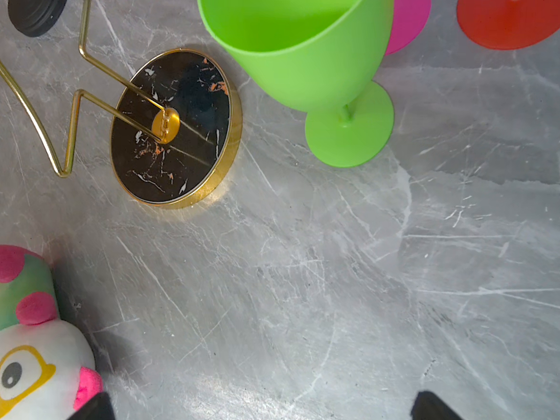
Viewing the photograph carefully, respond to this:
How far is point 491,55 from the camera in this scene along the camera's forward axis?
0.844 feet

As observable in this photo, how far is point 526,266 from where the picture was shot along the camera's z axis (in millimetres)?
229

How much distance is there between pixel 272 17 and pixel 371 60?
0.066m

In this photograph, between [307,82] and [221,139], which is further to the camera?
[221,139]

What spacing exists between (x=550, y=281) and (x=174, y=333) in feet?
1.008

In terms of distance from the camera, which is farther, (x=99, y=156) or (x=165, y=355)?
(x=99, y=156)

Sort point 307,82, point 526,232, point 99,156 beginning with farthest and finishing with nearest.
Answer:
1. point 99,156
2. point 526,232
3. point 307,82

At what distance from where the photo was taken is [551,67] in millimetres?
243

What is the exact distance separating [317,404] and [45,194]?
40.5cm

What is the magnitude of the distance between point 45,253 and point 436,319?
1.443 feet

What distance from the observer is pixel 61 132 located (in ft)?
1.359

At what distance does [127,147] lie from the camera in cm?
34.2

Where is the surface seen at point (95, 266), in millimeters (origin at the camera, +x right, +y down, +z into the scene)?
(-215, 61, 360)

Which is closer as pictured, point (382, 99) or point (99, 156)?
point (382, 99)

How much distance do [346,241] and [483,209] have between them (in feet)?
0.328

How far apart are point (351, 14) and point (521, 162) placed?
0.627 ft

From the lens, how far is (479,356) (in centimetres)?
22.9

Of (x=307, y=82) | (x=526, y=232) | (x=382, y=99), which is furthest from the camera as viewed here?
(x=382, y=99)

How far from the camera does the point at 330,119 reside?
289 mm

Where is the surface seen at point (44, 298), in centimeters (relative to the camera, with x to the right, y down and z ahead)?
(-23.7, 8.4, 30.9)

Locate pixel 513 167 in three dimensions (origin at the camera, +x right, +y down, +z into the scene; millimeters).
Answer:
(166, -28, 241)

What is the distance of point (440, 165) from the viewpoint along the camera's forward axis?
257 mm

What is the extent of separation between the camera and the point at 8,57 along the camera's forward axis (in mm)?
480
